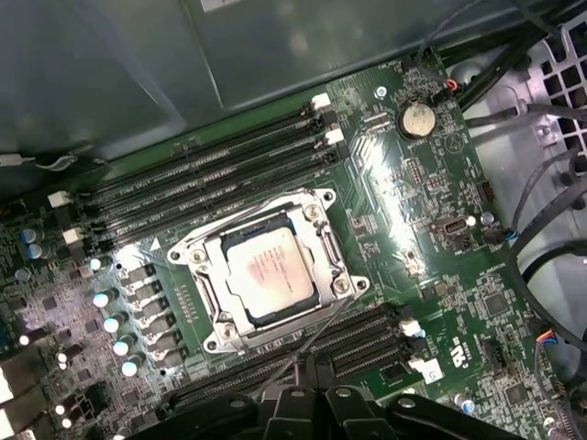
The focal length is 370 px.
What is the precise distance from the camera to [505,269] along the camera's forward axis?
22.4 cm

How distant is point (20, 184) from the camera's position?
0.188 metres

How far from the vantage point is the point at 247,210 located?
20.9cm

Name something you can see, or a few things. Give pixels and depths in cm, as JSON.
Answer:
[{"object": "green motherboard", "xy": [431, 230], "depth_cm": 22.0}, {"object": "cpu", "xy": [271, 276], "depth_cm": 20.4}]

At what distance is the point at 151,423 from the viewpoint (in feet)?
0.672

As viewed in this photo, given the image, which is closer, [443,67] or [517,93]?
[443,67]

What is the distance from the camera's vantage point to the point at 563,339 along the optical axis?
235mm

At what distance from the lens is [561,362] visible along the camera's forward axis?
0.236 metres

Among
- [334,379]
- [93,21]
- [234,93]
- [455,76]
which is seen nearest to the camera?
[93,21]

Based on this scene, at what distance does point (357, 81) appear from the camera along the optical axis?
0.215 metres

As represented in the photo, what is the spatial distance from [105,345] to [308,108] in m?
0.176

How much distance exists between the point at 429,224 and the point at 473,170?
4.4 centimetres

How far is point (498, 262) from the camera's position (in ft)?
0.734

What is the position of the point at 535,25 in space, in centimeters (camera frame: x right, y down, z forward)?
(15.1, -12.3, 22.3)

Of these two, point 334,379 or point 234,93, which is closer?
point 334,379

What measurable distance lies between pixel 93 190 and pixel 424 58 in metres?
0.204

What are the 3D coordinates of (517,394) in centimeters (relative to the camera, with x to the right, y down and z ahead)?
(14.2, 10.7, 22.5)

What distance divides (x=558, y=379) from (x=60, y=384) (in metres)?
0.299
